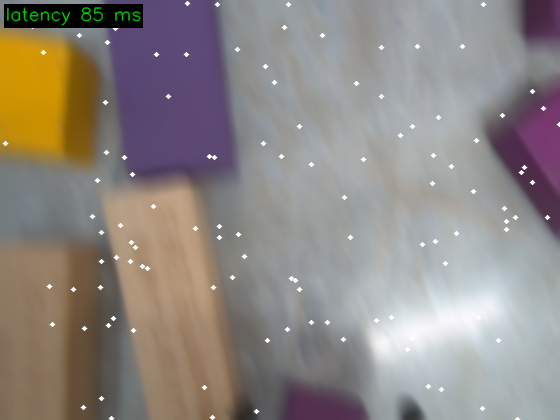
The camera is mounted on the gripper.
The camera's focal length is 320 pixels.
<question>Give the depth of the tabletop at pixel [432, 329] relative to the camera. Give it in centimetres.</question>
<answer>10.8</answer>
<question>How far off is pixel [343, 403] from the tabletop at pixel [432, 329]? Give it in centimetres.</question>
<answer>4.0</answer>
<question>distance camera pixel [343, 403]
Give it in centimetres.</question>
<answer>10.2</answer>
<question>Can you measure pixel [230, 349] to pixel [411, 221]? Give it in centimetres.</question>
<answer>7.3</answer>
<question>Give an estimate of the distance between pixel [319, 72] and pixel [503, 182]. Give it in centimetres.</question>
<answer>7.7</answer>
